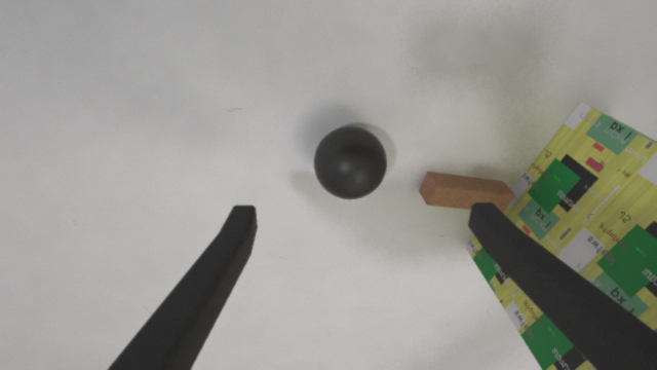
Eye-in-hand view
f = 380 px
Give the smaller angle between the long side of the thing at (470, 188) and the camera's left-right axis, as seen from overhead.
around 14°

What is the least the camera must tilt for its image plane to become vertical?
around 54°

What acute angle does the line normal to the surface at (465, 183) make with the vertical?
around 89°

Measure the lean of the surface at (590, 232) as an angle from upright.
around 0°

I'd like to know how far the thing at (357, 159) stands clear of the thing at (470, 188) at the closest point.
around 4 cm

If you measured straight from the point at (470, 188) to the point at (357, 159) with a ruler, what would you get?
around 8 cm

